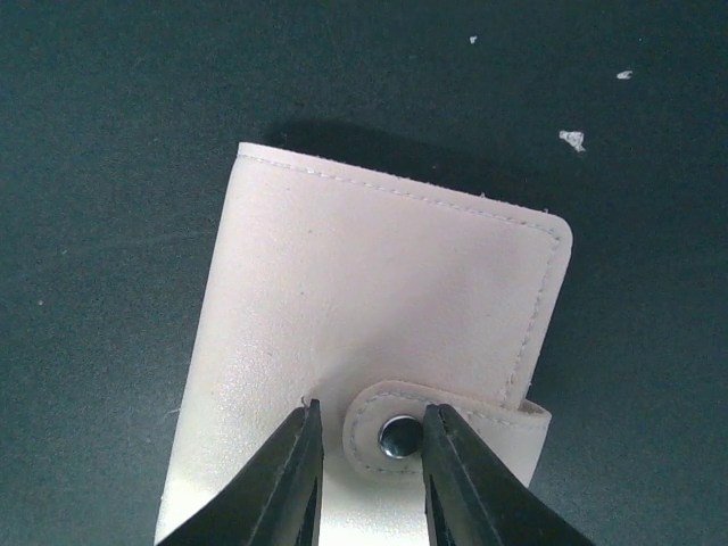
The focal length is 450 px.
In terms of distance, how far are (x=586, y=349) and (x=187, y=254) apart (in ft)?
0.337

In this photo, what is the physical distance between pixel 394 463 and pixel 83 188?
99 millimetres

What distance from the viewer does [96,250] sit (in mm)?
112

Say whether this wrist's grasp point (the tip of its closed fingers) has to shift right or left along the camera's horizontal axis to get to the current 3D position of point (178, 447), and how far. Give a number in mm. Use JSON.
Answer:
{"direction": "left", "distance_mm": 46}

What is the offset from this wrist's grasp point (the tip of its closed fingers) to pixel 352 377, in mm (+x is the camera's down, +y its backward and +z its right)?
(-12, 1, -4)

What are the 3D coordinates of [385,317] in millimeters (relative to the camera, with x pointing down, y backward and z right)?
(9, -93, 5)

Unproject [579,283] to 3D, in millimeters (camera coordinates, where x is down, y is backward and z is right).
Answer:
(2, -109, 54)

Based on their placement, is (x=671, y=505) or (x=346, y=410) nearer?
(x=346, y=410)

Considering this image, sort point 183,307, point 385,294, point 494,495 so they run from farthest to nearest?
point 183,307 → point 385,294 → point 494,495

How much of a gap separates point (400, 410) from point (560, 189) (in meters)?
0.064

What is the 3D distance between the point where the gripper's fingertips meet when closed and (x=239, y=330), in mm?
36

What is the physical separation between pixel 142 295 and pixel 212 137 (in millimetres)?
44

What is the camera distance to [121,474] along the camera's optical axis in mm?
120

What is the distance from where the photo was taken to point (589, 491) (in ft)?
0.381

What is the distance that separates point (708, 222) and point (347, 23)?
0.321 ft

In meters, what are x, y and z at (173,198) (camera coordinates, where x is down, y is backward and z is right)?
(-0.019, -0.109, -0.046)

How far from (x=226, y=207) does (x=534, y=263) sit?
6.6cm

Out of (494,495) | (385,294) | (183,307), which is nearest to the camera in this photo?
(494,495)

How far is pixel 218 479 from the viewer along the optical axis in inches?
3.96

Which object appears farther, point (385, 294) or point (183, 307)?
point (183, 307)

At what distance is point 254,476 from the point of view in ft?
0.207

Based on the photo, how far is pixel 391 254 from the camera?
0.300 ft

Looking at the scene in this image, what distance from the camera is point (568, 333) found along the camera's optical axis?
11.1cm

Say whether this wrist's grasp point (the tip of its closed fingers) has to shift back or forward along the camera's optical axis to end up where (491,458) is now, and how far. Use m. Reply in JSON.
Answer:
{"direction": "back", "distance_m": 0.028}

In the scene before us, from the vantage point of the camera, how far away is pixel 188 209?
109mm

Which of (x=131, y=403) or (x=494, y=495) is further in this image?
(x=131, y=403)

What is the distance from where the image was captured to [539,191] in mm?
106
